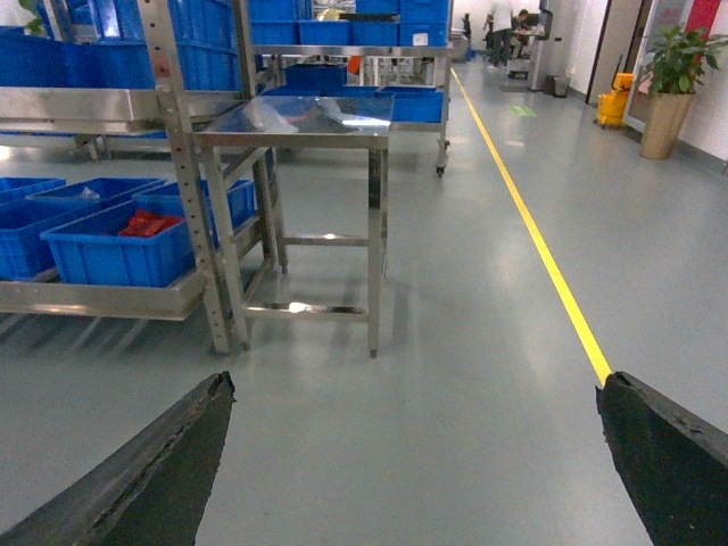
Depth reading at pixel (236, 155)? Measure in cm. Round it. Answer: About 156 cm.
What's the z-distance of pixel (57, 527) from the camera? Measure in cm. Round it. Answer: About 6 cm.
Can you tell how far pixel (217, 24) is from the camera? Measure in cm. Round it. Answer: About 159 cm.
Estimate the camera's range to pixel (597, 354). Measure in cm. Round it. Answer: About 166 cm.
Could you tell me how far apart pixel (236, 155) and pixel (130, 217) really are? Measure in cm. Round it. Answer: About 50 cm.
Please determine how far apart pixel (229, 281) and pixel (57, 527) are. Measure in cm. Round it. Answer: About 151 cm.
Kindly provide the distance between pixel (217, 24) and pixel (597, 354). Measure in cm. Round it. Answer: About 180 cm.
